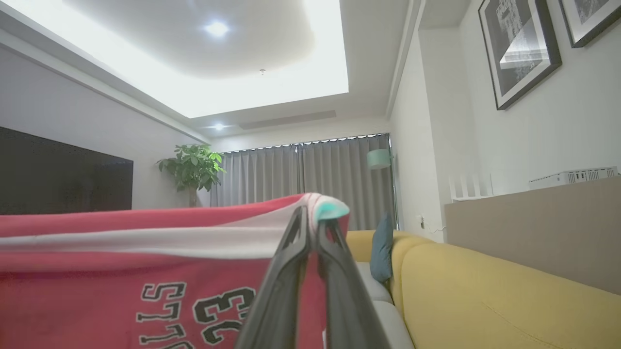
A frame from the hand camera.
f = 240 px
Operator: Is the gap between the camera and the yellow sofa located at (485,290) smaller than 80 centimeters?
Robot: Yep
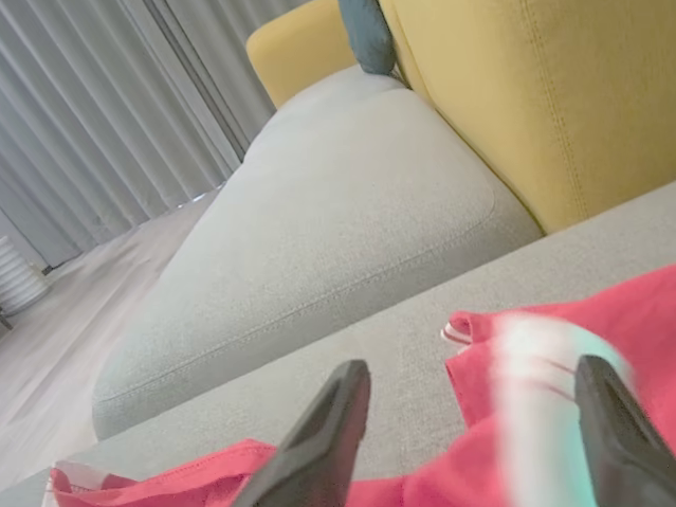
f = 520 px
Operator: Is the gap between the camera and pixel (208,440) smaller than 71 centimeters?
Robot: Yep
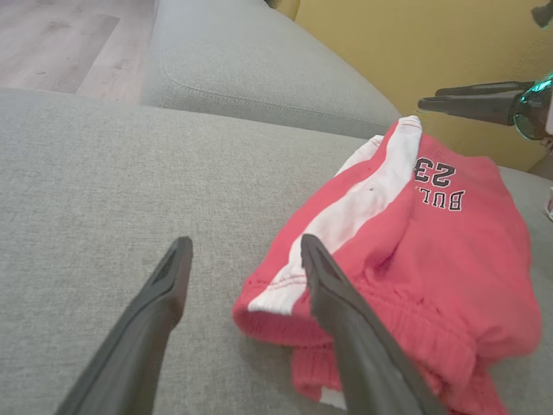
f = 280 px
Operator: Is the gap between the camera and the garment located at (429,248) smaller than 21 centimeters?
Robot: Yep
